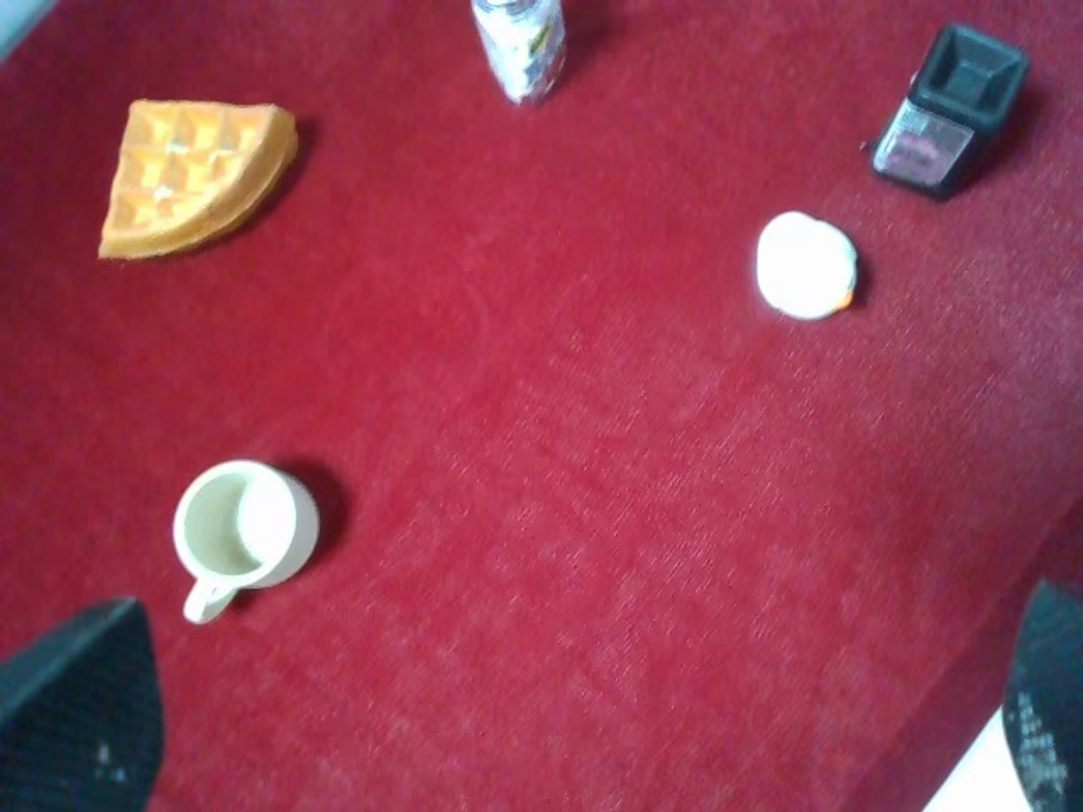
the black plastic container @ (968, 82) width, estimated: 4 centimeters
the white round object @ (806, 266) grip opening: 4 centimeters
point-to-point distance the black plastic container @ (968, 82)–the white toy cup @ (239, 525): 38 centimeters
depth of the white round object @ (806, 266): 46 centimeters
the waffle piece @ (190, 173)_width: 7 centimeters
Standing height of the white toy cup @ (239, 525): 4 centimeters
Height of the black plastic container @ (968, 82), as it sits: 8 centimeters
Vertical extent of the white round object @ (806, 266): 3 centimeters
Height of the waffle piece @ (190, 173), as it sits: 4 centimeters
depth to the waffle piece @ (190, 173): 49 centimeters
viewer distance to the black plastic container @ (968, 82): 42 centimeters
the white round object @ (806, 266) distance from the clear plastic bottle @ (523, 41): 16 centimeters
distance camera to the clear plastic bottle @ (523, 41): 47 centimeters
